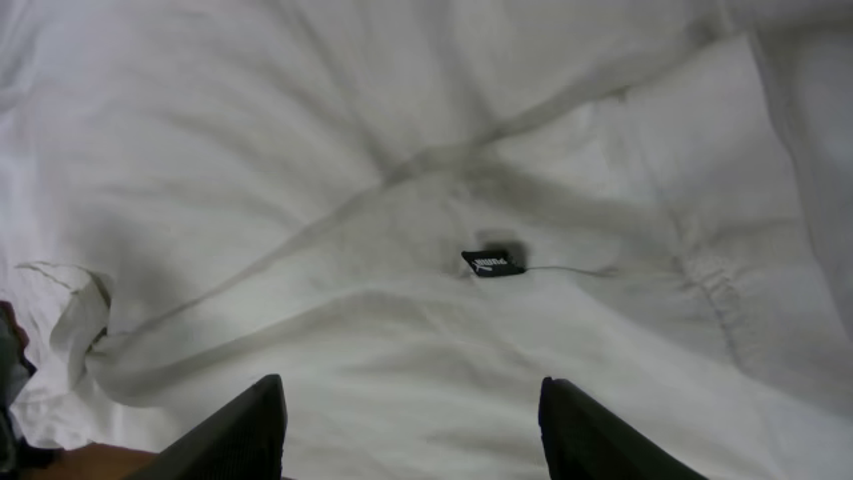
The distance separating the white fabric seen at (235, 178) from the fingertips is 15.9 cm.
